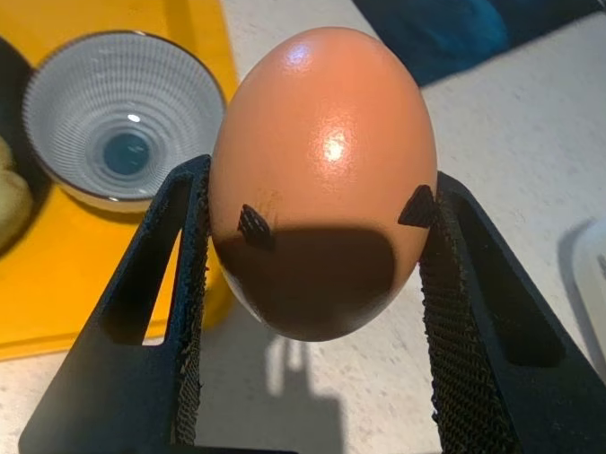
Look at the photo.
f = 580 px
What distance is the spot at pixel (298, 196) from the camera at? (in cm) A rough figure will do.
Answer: ~10cm
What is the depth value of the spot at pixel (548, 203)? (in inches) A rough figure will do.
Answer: ~19in
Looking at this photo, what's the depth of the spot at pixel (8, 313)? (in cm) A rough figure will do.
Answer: ~33cm
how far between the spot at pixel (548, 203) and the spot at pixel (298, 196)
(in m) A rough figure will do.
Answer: ~0.42m
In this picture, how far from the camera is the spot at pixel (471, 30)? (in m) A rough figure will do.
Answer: ~0.52m
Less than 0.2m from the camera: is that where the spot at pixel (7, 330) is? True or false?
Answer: false
